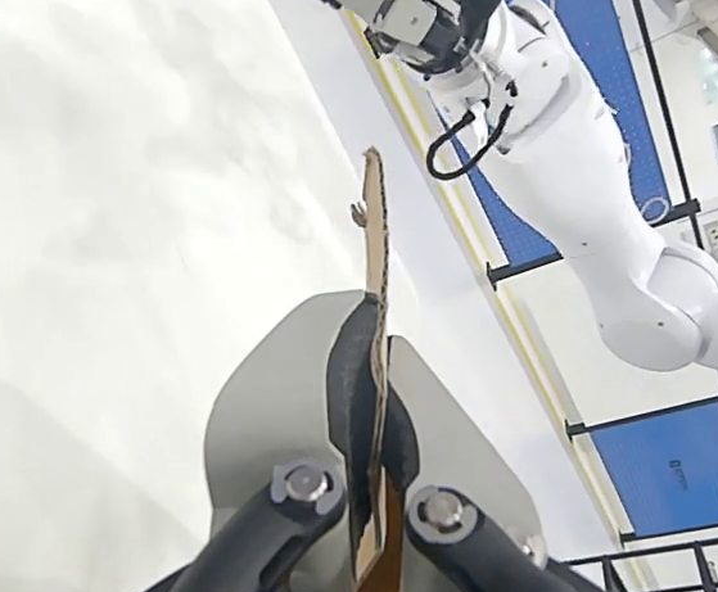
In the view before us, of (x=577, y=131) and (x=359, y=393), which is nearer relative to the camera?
(x=359, y=393)

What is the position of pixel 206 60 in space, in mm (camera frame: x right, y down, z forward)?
(-117, -179, 488)

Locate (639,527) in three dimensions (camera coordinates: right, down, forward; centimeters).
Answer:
(192.3, 158.0, 401.2)

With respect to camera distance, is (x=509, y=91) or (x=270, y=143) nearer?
(x=509, y=91)

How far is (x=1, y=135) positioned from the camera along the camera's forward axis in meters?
0.30

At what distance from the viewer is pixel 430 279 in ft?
9.20

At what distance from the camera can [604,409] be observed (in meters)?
3.88

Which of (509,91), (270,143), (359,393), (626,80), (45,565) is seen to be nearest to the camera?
(359,393)

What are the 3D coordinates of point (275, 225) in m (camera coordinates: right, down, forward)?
(-0.068, -0.057, 0.512)

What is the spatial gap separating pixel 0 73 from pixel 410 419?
30.2cm

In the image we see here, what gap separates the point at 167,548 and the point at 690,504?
436.0 cm

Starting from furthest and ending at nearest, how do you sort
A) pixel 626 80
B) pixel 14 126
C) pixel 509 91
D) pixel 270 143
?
1. pixel 626 80
2. pixel 270 143
3. pixel 509 91
4. pixel 14 126

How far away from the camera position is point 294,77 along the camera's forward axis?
63.9 centimetres

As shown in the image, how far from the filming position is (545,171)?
478 millimetres

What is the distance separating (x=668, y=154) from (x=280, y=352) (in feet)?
11.32

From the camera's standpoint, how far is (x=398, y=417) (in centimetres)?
11.2

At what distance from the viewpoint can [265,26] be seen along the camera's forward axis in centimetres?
60.9

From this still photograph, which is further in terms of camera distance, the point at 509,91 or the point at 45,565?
the point at 509,91

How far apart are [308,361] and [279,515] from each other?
1.48 inches

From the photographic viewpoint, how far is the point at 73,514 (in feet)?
0.87

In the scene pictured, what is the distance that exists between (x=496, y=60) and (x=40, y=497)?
15.05 inches

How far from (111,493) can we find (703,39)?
7233 millimetres

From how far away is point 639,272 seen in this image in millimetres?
530
